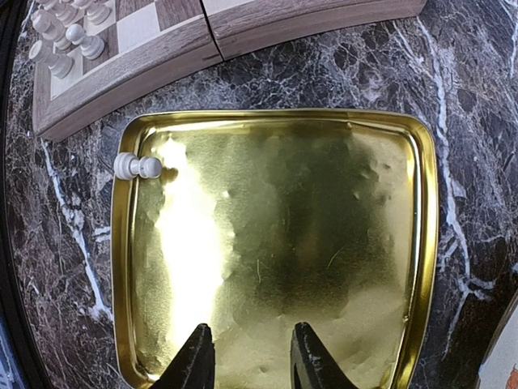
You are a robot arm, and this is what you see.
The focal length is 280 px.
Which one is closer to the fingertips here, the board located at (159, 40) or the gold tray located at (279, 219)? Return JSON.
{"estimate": "gold tray"}
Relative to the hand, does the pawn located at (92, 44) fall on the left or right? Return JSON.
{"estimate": "left"}
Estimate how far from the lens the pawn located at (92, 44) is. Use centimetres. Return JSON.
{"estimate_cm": 13.8}
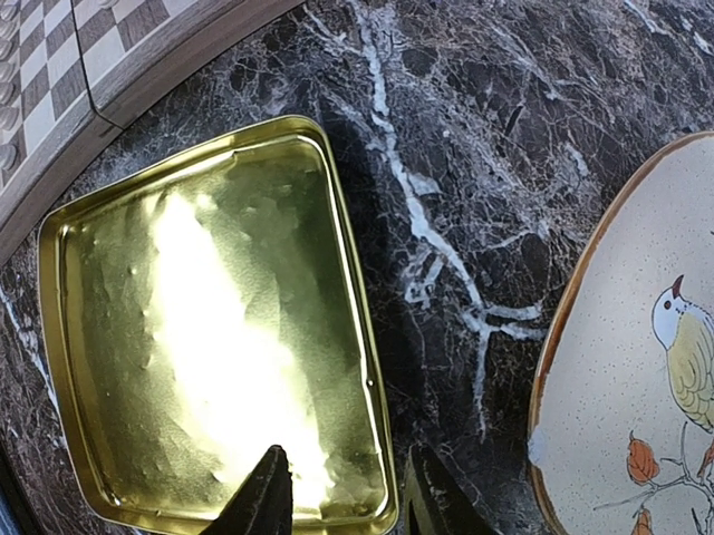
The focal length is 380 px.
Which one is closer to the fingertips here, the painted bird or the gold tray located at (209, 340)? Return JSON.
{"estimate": "gold tray"}
